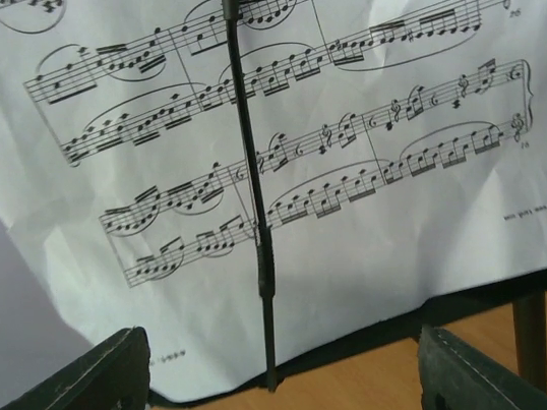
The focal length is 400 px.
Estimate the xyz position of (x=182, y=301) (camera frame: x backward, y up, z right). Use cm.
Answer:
(-14.0, -3.4, -3.2)

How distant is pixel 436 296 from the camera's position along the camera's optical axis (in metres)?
0.151

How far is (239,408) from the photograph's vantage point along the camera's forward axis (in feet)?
2.207

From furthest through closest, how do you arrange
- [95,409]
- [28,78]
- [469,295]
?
[469,295], [28,78], [95,409]

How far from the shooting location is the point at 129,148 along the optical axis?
12.9 cm

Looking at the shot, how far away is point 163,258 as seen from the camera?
0.138 metres

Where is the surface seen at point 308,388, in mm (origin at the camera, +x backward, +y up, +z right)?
(-656, -303, 58)

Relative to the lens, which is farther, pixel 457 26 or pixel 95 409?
pixel 457 26

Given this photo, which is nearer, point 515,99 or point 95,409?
point 95,409

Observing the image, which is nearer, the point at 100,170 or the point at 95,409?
the point at 95,409

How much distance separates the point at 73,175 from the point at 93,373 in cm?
7.8

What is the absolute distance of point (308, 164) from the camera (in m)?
0.140

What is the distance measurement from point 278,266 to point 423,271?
2.18 inches

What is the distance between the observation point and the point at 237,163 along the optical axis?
13.4 centimetres

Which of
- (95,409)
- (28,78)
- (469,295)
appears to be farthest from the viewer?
(469,295)

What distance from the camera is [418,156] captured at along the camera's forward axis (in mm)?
144

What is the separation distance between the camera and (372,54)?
132 mm

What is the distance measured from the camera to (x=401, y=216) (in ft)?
0.476

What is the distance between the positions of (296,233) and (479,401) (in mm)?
83

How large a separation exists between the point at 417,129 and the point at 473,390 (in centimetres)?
9.6

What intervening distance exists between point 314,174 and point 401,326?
6.7 cm

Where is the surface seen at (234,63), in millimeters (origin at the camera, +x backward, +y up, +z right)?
(-127, 45, -12)

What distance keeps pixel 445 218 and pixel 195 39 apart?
10.8 centimetres
